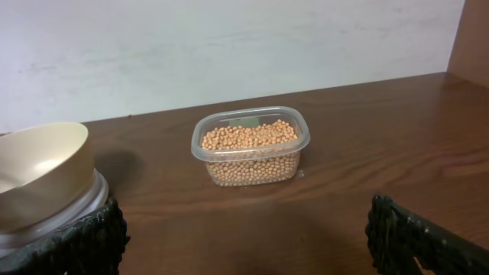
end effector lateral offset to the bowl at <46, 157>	Left 30 centimetres.
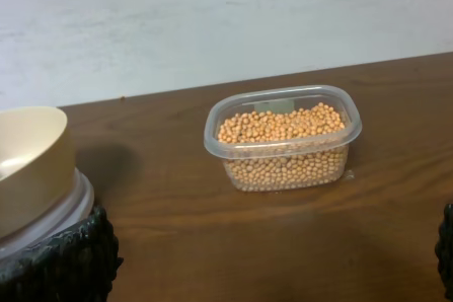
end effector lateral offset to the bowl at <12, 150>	Left 30 centimetres.
